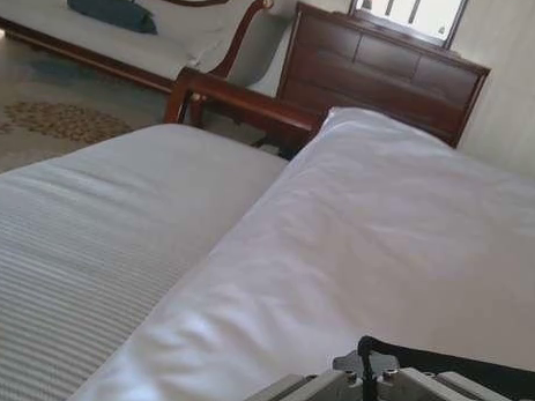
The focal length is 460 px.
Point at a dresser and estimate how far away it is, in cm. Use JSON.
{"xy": [347, 61], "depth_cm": 256.0}
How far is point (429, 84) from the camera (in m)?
2.54
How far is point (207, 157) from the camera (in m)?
1.12
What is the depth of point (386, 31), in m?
2.51
